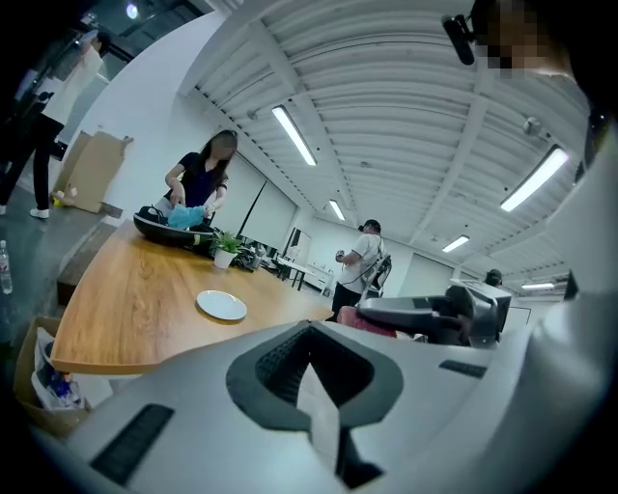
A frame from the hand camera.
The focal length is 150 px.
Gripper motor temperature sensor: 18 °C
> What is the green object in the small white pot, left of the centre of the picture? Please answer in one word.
Plant
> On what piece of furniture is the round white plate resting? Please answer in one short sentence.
The round white plate is resting on a wooden table.
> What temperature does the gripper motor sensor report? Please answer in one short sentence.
The gripper motor sensor reports a temperature of 18 °C.
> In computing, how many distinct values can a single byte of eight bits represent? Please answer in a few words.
256 distinct values
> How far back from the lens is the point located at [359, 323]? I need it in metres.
about 0.15 metres
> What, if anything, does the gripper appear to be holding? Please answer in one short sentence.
The gripper does not appear to be holding anything.
